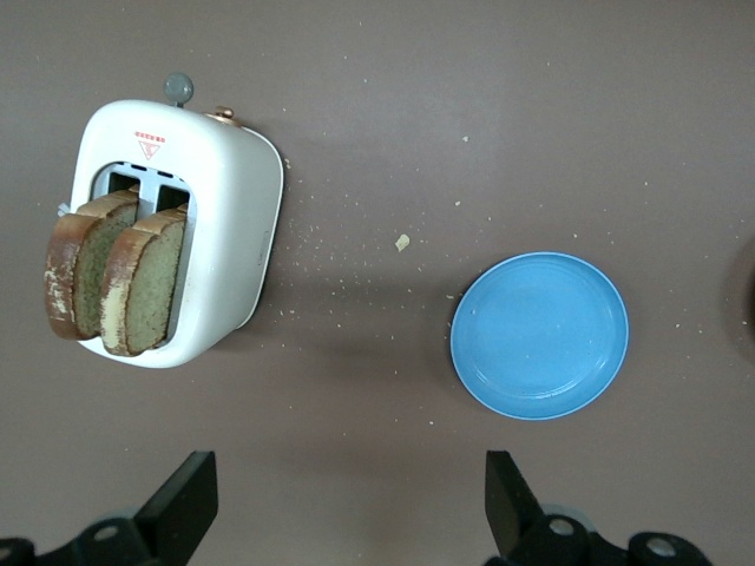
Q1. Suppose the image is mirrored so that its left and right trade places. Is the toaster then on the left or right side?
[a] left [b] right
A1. b

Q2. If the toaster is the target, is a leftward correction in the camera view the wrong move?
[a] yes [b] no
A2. b

